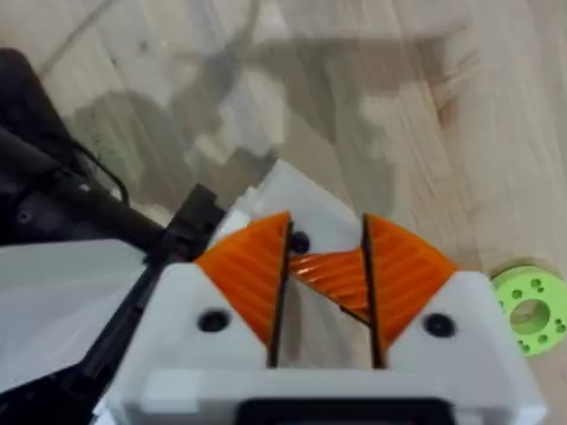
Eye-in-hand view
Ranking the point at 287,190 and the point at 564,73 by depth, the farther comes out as the point at 564,73.
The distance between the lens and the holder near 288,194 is 0.196 m.
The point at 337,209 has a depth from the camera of 0.202 m.
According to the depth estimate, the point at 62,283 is 0.163 m from the camera.
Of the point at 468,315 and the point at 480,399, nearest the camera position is the point at 480,399.
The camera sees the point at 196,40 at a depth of 0.342 m.
